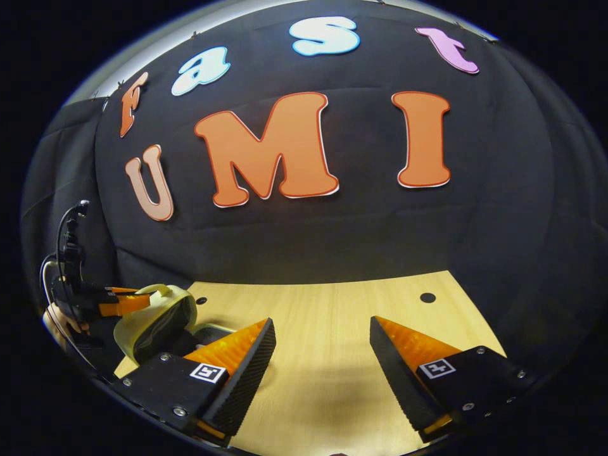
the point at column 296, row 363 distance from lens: 41 centimetres
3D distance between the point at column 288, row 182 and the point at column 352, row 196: 17 centimetres
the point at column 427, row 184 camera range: 48 centimetres
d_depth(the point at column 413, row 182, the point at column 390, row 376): 40 centimetres
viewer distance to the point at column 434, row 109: 37 centimetres
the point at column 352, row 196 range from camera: 52 centimetres
